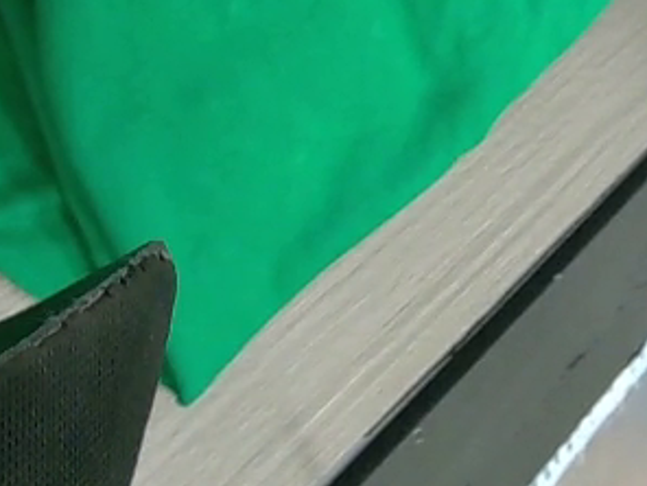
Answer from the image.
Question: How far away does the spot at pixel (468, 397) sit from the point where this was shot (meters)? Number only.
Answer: 0.405

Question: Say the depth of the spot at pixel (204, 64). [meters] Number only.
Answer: 0.230

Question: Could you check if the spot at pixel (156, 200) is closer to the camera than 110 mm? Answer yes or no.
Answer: No.

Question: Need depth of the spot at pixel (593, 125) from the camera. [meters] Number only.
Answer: 0.406

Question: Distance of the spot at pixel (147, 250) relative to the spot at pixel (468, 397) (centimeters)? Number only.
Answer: 28.5

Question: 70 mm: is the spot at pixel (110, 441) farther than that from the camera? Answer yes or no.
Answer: Yes.

